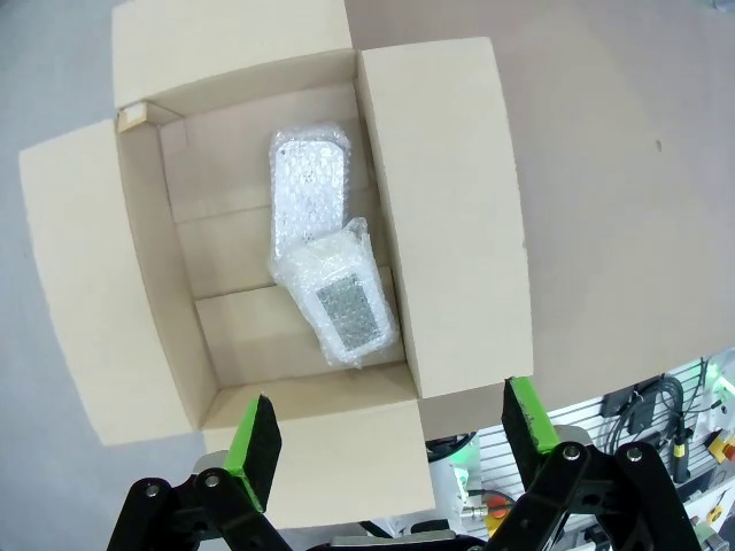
Question: Give me the range from the camera to the grey speckled panel. I need it in meters.
Answer: Roughly 0.401 meters

Question: the grey speckled panel, width
I need it in meters.
Answer: Roughly 0.040 meters

